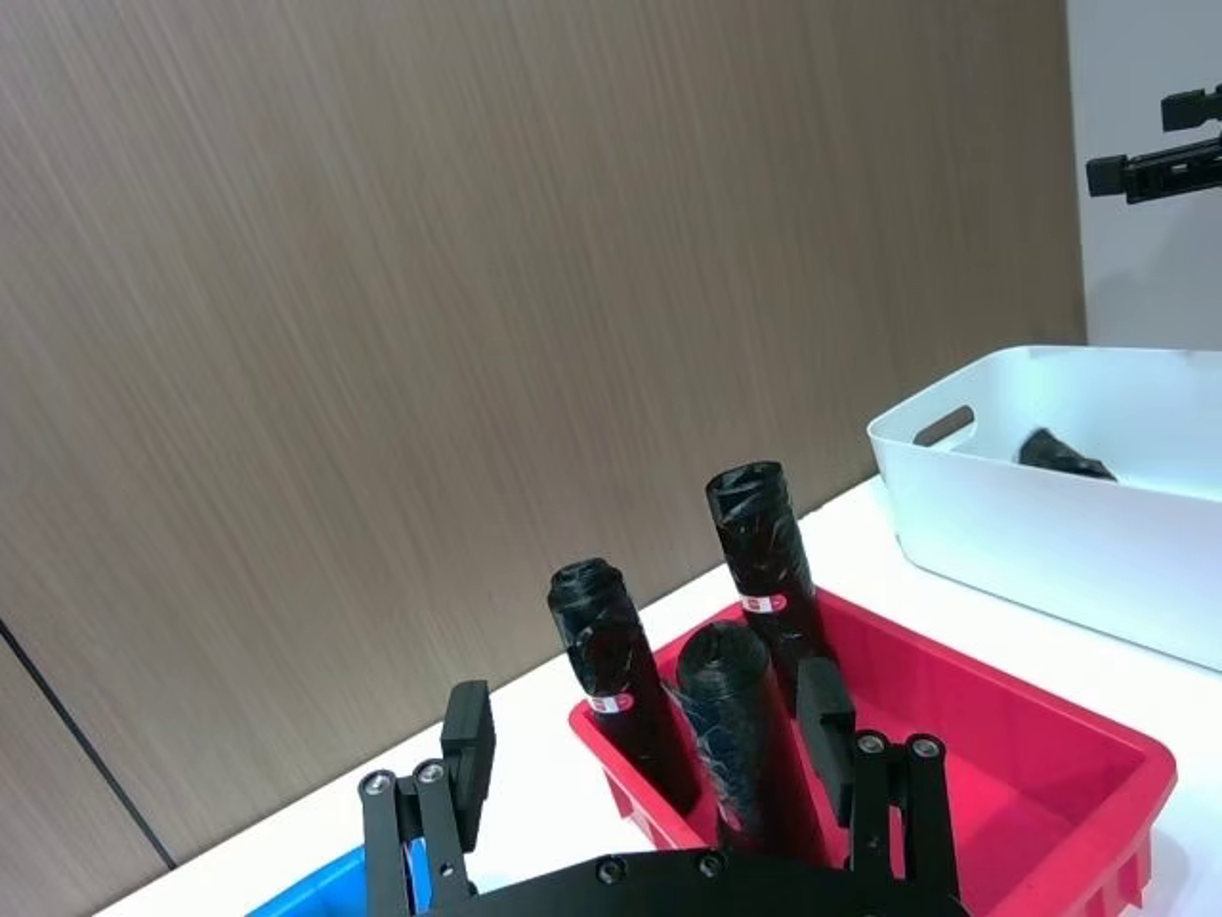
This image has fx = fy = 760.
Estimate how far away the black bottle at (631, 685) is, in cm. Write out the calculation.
Real span ≈ 4.0 cm
Opposite edges: (588, 702), (657, 675)
Apparent span = √((657 - 588)² + (702 - 675)²) = 74 px
Depth = focal length × real span / apparent span = 760 × 4.0 / 74 = 41.1 cm
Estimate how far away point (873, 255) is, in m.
0.696
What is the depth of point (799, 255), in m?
0.660
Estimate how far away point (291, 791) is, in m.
0.555
